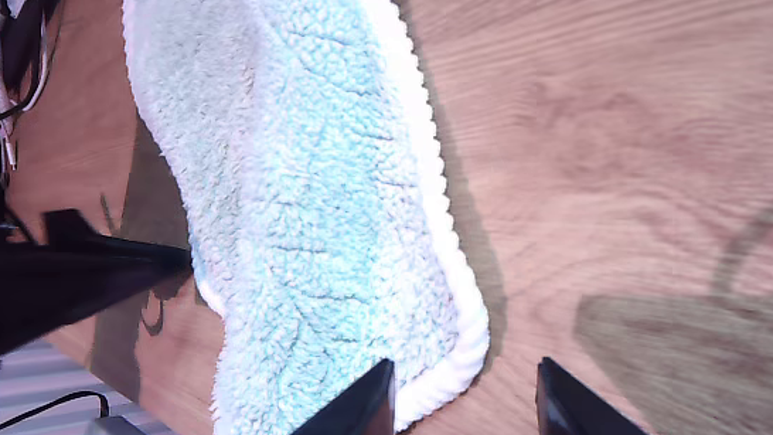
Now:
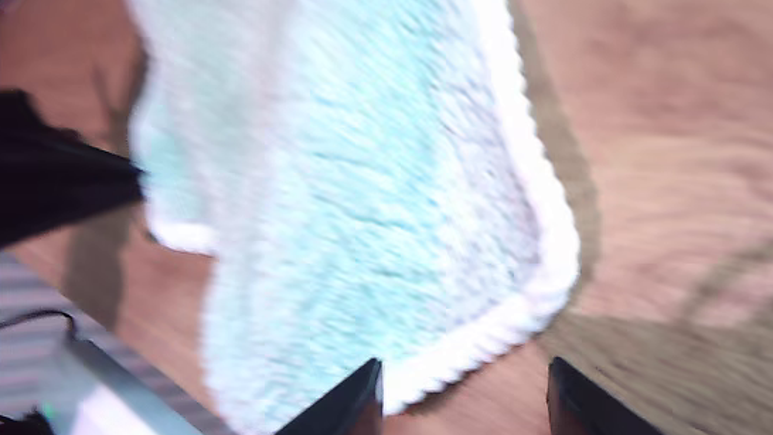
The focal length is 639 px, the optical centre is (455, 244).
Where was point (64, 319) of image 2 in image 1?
[97, 399]
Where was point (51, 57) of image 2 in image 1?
[70, 152]
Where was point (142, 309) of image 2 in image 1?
[165, 381]
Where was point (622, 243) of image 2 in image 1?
[560, 286]
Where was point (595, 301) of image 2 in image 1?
[544, 339]
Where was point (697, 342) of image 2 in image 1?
[627, 368]
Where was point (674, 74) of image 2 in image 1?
[586, 140]
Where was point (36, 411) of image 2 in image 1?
out of view
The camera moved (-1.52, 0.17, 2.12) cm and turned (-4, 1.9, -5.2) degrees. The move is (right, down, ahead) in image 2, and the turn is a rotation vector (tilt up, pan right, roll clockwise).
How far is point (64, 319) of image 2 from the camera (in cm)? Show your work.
In image 1: (97, 399)
Lens distortion: small
Without the rotation = (97, 399) rotated by (4, -1.9, 5.2) degrees = (63, 321)
Disparity in y = 321 − 319 = 2 px, too small to triangulate
Estimated depth ≈ 50.1 cm
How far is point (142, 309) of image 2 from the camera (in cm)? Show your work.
In image 1: (165, 381)
Lens distortion: small
Without the rotation = (165, 381) rotated by (4, -1.9, 5.2) degrees = (133, 309)
Disparity in x = 133 − 142 = -9 px, too small to triangulate
Estimated depth ≈ 35.4 cm
